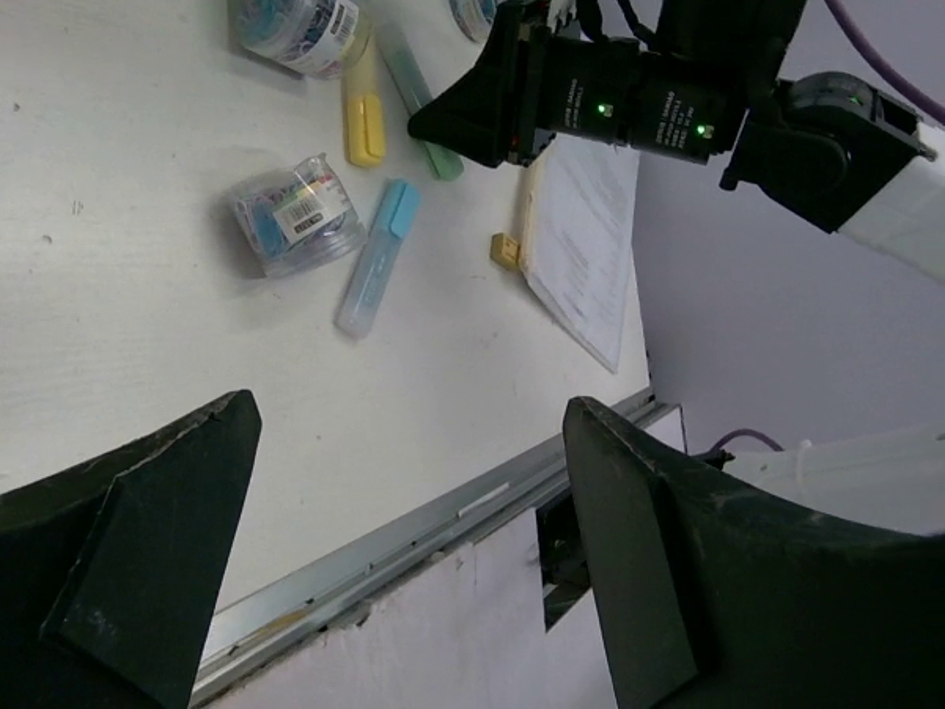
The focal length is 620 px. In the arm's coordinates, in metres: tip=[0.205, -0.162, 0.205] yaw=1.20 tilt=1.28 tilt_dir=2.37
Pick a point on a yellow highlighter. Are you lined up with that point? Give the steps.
Yellow highlighter: pixel (367, 134)
Spot straight below the gripper: (74, 428)
Error right in the image ≈ 0.144 m
Error up in the image ≈ 0.192 m
Image right, in the arm's axes = (cos(yaw), sin(yaw)) = (cos(1.20), sin(1.20)) = (0.362, 0.932)
Image up, in the arm's axes = (-sin(yaw), cos(yaw)) = (-0.932, 0.362)
Move = error right * image right + error up * image up = 0.144 * (0.362, 0.932) + 0.192 * (-0.932, 0.362) = (-0.127, 0.204) m
Target = tip + move = (0.205, -0.162) + (-0.127, 0.204) = (0.078, 0.042) m
Distance to move = sqrt((-0.127)^2 + 0.204^2) = 0.240 m
Lined up (within 0.02 m)? 0.240 >= 0.02, so no
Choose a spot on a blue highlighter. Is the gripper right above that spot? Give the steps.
Blue highlighter: pixel (395, 217)
Spot straight below the gripper: (74, 428)
Error right in the image ≈ 0.175 m
Error up in the image ≈ 0.145 m
Image right, in the arm's axes = (cos(yaw), sin(yaw)) = (cos(1.20), sin(1.20)) = (0.362, 0.932)
Image up, in the arm's axes = (-sin(yaw), cos(yaw)) = (-0.932, 0.362)
Move = error right * image right + error up * image up = 0.175 * (0.362, 0.932) + 0.145 * (-0.932, 0.362) = (-0.072, 0.216) m
Target = tip + move = (0.205, -0.162) + (-0.072, 0.216) = (0.133, 0.054) m
Distance to move = sqrt((-0.072)^2 + 0.216^2) = 0.228 m
Lined up (within 0.02 m)? 0.228 >= 0.02, so no
